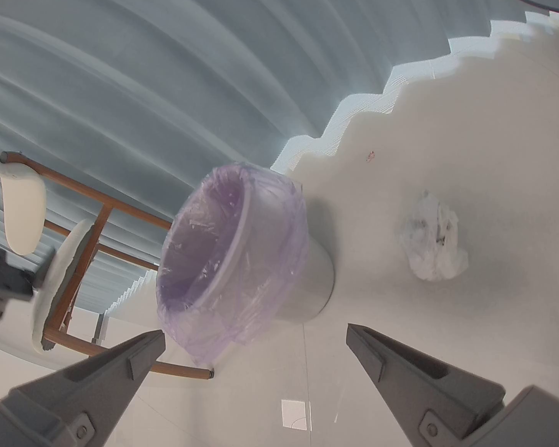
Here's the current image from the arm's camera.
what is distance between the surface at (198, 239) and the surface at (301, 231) 201 mm
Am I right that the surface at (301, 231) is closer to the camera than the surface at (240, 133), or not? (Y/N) Y
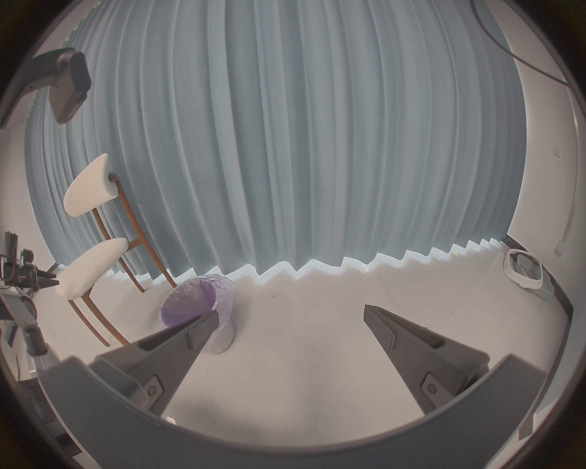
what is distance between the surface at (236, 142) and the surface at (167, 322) 705 mm
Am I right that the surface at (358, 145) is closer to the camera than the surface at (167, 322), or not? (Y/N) N
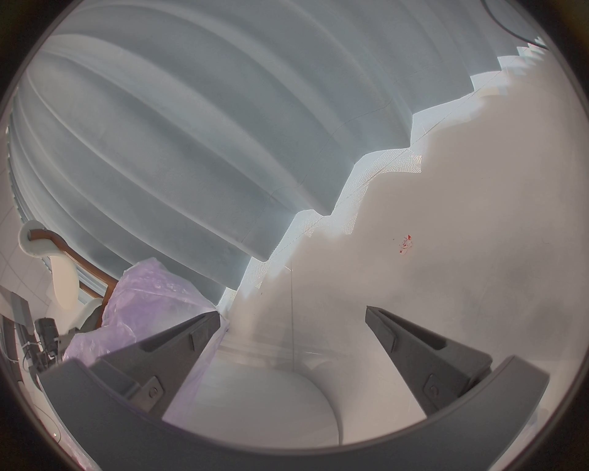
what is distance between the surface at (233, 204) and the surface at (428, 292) 384 mm
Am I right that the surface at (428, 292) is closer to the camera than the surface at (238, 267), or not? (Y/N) Y
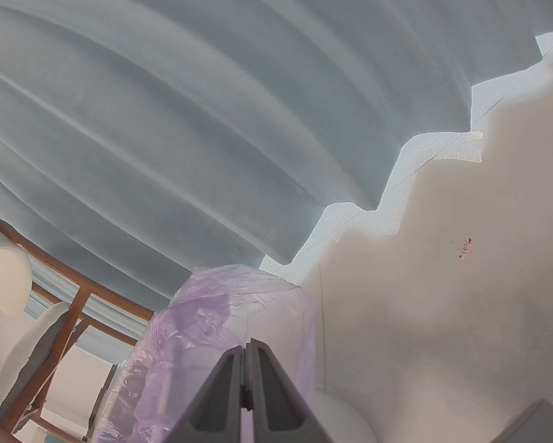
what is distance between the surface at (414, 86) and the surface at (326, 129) 166 mm
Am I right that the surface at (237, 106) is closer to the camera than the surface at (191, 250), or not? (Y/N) Y
